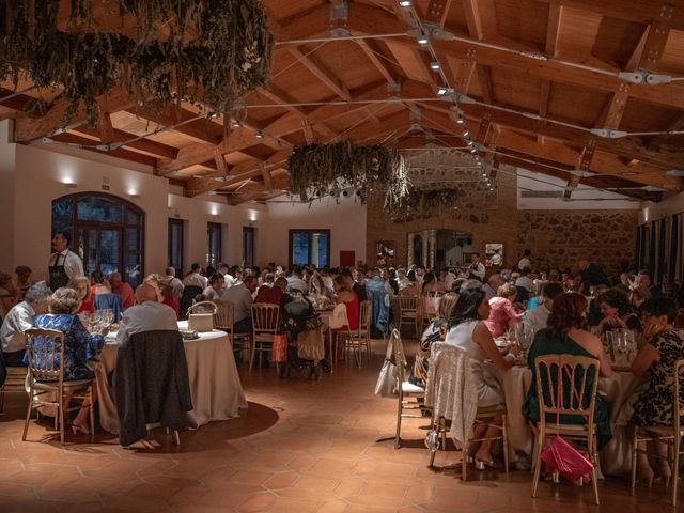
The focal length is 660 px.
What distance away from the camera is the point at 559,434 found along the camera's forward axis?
13.4ft

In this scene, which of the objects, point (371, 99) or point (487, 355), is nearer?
point (487, 355)

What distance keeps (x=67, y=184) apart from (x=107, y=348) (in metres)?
6.04

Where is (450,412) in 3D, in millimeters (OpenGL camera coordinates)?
(724, -1037, -4426)

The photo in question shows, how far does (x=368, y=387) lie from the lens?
23.9ft

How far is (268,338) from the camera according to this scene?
8070mm

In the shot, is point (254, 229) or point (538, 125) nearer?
point (538, 125)

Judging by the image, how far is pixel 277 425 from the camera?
5648 mm

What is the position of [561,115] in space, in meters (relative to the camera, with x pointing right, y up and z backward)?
(3.54, 2.27, -10.70)

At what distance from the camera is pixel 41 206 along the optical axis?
982 cm

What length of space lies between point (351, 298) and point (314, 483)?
437cm

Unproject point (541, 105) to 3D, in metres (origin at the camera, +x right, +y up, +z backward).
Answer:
(2.95, 2.24, -9.84)

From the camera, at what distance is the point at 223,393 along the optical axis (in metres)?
5.82

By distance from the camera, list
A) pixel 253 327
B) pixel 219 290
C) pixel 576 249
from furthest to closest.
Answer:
pixel 576 249, pixel 219 290, pixel 253 327

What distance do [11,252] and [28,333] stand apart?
193 inches

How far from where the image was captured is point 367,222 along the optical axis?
1973 cm

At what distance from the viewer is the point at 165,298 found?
23.0 feet

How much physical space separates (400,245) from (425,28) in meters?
13.1

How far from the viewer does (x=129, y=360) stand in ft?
15.8

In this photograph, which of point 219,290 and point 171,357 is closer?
point 171,357

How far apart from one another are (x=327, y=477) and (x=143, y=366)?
5.24 feet

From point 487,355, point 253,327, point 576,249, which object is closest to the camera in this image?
point 487,355

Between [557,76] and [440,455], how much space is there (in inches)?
195
